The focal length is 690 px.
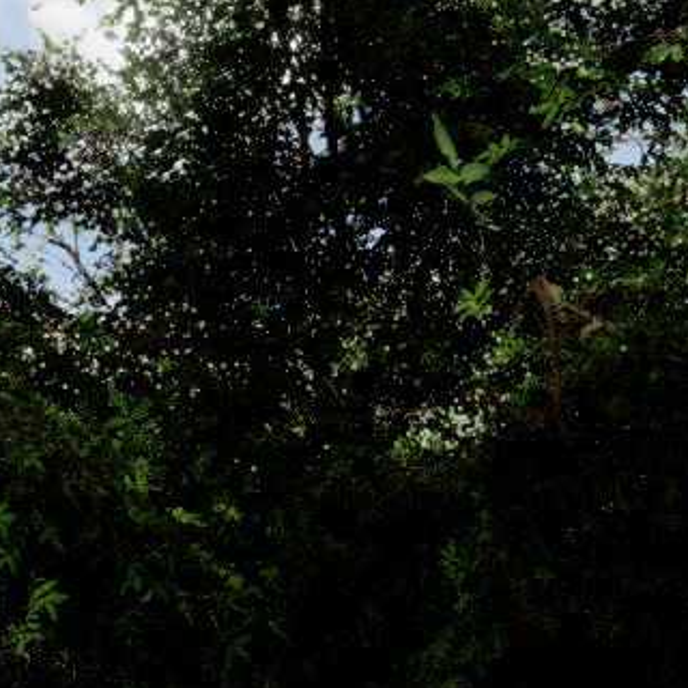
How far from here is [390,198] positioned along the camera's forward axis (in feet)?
16.0

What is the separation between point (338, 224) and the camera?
536 cm

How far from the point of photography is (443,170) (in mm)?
1311

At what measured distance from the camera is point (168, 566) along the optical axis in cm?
154

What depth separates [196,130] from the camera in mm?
4104
